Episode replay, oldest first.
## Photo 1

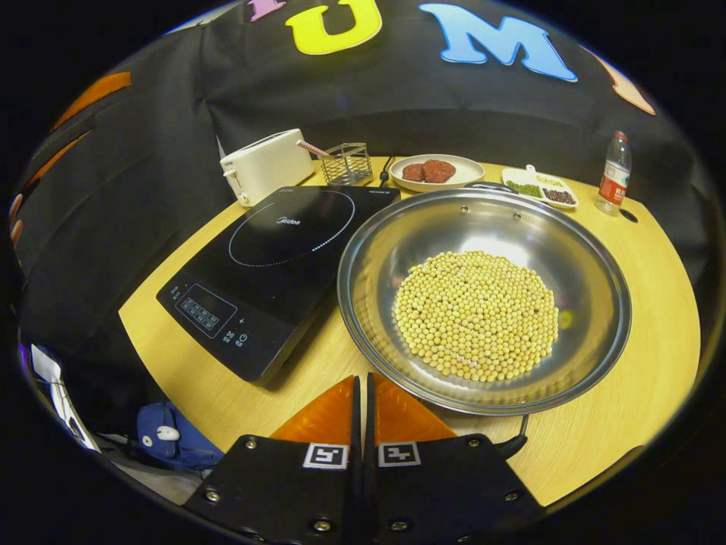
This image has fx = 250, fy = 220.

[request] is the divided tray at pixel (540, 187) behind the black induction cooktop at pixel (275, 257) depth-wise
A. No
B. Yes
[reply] B
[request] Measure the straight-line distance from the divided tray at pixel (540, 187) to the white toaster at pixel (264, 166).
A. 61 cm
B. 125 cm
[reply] A
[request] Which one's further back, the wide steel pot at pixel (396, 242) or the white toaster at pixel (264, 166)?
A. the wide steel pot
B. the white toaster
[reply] B
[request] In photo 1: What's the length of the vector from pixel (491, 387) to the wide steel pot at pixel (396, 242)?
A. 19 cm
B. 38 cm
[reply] A
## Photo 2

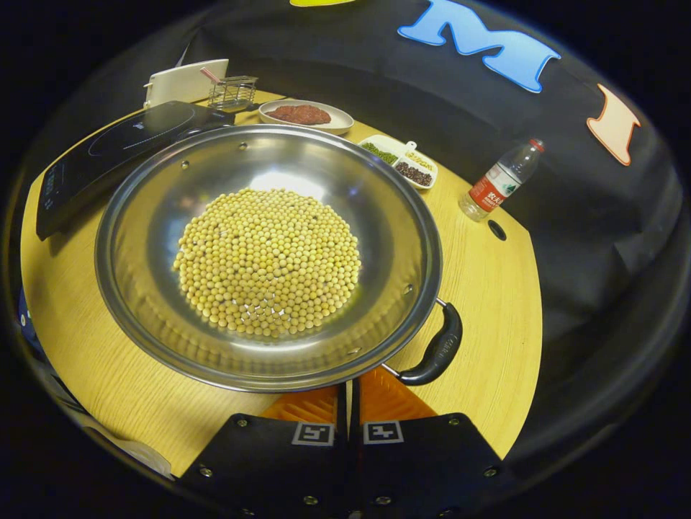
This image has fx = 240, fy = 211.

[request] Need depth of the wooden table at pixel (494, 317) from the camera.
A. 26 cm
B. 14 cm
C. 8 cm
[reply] A
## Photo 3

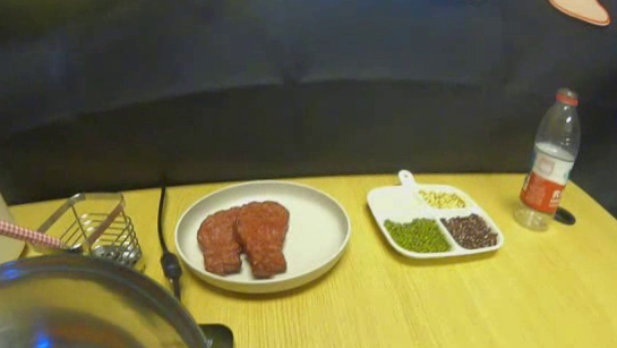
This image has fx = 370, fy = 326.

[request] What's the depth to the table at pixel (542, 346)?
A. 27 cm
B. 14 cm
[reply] A
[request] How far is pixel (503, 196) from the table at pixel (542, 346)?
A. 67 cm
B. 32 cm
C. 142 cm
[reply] B
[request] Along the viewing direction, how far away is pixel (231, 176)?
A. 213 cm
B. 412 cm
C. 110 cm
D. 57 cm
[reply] D
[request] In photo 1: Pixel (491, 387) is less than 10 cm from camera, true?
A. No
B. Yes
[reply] A
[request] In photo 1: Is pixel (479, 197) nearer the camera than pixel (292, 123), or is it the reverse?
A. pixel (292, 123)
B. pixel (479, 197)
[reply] B
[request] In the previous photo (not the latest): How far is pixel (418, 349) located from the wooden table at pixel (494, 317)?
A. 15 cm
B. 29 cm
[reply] A
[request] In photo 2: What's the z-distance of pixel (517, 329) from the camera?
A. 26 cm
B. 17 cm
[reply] A
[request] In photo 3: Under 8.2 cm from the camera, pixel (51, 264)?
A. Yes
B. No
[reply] B
